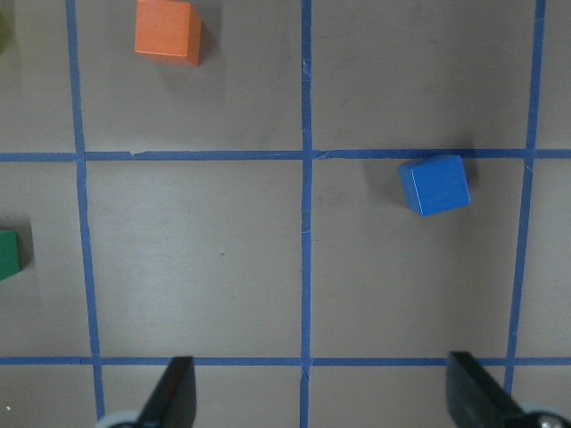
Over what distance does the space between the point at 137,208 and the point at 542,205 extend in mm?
445

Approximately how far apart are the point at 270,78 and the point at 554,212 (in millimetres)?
341

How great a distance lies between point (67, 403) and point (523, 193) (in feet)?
1.895

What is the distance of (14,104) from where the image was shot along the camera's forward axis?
44.1cm

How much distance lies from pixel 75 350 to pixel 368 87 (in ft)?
1.462

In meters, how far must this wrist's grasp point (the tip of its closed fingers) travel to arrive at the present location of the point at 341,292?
0.316

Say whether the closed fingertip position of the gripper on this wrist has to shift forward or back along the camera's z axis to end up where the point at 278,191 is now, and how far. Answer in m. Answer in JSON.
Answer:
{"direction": "forward", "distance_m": 0.293}

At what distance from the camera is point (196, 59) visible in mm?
423

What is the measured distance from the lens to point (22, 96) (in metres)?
0.439

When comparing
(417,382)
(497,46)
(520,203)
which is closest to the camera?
(497,46)

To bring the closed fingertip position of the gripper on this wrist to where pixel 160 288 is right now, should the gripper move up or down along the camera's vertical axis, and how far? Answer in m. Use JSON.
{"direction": "down", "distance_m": 0.026}

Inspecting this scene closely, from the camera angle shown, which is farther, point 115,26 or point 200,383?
point 200,383

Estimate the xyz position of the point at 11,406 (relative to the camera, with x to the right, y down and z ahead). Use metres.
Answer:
(-0.331, 0.229, 0.493)

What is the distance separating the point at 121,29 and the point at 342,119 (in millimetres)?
247

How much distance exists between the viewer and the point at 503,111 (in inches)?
17.15

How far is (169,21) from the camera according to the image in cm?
38.0

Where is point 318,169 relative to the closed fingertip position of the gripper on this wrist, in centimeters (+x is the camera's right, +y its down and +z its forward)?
(2.2, -10.7, 28.8)

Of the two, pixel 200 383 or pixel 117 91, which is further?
pixel 200 383

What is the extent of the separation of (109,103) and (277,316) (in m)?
0.298

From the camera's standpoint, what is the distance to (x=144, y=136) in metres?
0.445

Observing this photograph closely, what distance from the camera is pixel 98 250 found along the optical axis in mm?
465

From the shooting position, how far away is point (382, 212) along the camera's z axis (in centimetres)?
45.5

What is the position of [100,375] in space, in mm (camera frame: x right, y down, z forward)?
(-219, 189, 486)

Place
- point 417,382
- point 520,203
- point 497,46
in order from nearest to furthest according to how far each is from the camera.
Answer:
point 497,46, point 520,203, point 417,382

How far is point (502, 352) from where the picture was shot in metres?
0.482

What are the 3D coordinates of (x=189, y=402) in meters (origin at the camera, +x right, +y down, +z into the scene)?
(-0.033, 0.063, 0.139)

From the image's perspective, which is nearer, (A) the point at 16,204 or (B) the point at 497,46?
(B) the point at 497,46
